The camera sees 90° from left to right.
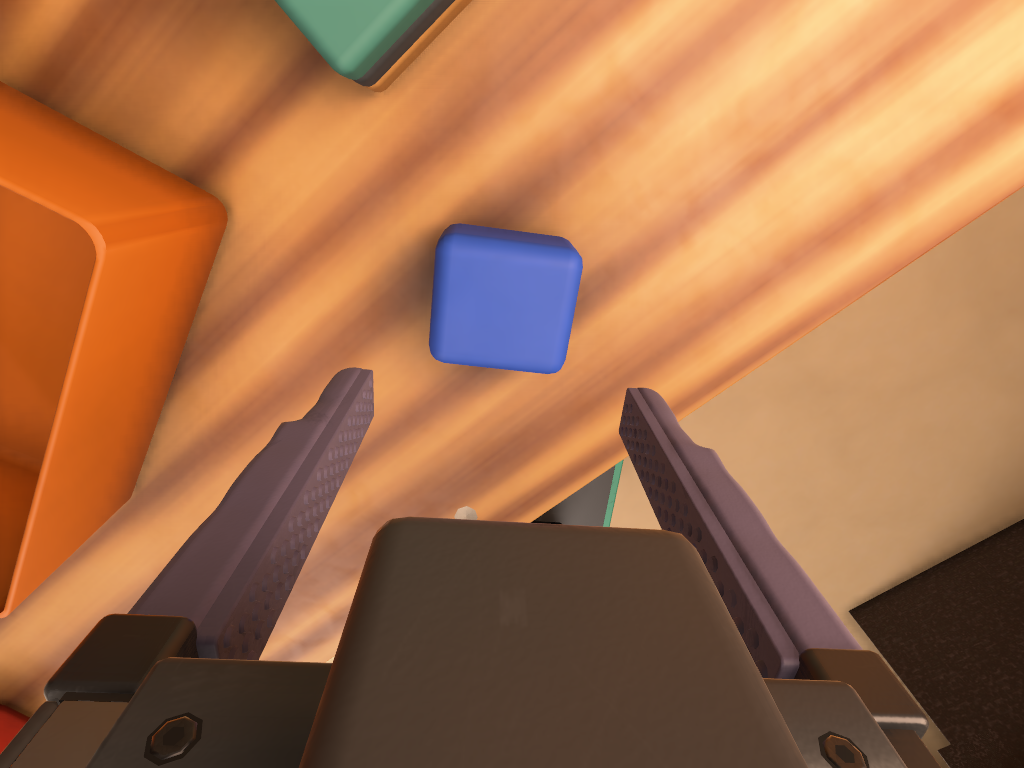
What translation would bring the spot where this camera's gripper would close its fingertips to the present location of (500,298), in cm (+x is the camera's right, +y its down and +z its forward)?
(-0.1, -4.3, 5.6)

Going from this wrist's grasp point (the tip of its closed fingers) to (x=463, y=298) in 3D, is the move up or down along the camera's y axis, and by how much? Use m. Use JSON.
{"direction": "up", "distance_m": 0.043}

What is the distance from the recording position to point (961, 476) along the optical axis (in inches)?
48.94

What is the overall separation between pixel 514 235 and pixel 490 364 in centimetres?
5.9

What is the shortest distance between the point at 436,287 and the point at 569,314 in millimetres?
60

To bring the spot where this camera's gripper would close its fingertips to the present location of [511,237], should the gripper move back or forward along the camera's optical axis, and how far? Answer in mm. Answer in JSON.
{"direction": "forward", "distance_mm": 58}

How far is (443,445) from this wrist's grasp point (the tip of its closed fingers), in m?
0.14

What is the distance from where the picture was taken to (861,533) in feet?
4.29

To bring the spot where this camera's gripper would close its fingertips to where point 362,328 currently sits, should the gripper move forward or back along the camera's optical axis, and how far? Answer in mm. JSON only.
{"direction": "forward", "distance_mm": 106}

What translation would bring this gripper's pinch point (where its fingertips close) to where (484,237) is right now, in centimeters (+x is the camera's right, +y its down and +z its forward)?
(-0.8, -6.8, 5.1)

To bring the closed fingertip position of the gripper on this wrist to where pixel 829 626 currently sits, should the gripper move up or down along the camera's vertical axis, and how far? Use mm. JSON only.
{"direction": "down", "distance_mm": 33}

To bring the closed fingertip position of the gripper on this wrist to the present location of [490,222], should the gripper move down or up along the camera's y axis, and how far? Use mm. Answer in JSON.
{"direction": "up", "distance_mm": 85}

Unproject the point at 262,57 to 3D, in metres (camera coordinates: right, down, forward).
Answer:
(-0.108, -0.141, 0.223)

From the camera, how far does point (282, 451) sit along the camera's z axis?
11.4 centimetres

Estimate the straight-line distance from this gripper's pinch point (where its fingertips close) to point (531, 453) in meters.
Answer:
0.15

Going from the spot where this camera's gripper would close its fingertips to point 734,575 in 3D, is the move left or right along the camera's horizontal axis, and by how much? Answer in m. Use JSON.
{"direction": "right", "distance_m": 0.044}

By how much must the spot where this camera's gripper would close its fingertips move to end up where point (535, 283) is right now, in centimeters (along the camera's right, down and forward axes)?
(1.4, -4.9, 5.3)

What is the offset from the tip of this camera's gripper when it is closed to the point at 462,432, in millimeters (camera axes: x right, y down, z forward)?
(-25, 23, 134)

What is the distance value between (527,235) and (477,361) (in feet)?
0.21

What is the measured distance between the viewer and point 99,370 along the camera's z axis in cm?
20.1
